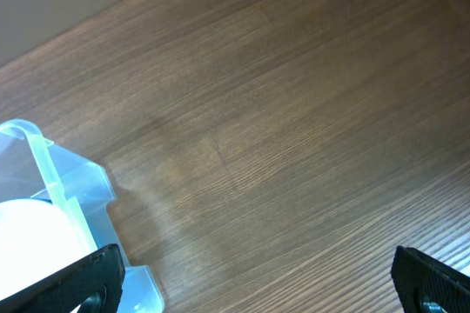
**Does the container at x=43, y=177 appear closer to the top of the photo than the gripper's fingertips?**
Yes.

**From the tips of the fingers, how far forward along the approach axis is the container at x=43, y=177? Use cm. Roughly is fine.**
17 cm.

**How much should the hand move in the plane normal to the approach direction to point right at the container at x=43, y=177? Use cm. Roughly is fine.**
22 cm left / 6 cm down.

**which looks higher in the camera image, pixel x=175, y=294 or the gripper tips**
The gripper tips.

